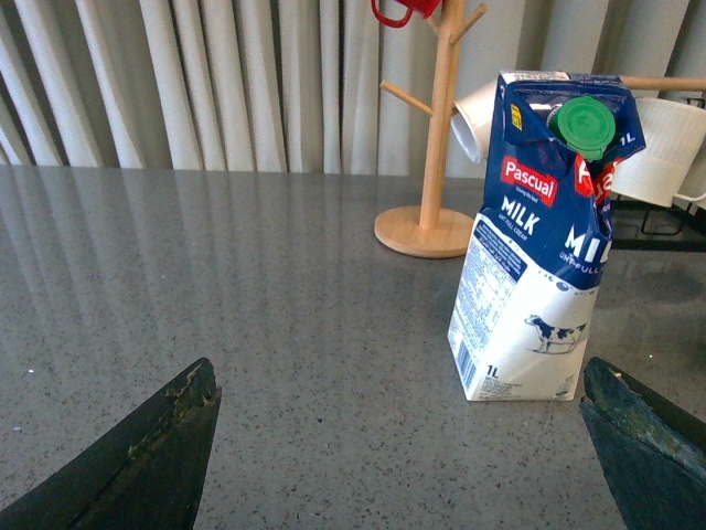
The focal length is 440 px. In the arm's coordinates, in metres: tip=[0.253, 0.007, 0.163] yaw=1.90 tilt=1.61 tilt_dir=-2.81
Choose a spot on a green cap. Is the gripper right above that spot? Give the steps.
Green cap: pixel (585, 122)
Where the gripper would land: below the image
Gap right in the image ~ 0.106 m
Gap up in the image ~ 0.148 m
Image right, in the arm's axes = (cos(yaw), sin(yaw)) = (cos(1.90), sin(1.90)) = (-0.323, 0.946)
Image up, in the arm's axes = (-sin(yaw), cos(yaw)) = (-0.946, -0.323)
Move = gap right * image right + gap up * image up = 0.106 * (-0.323, 0.946) + 0.148 * (-0.946, -0.323) = (-0.174, 0.052) m
Target = tip + move = (0.253, 0.007) + (-0.174, 0.052) = (0.079, 0.059) m
Distance to move = sqrt((-0.174)**2 + 0.052**2) = 0.182 m
Lined up (within 0.02 m)? 0.182 >= 0.02, so no
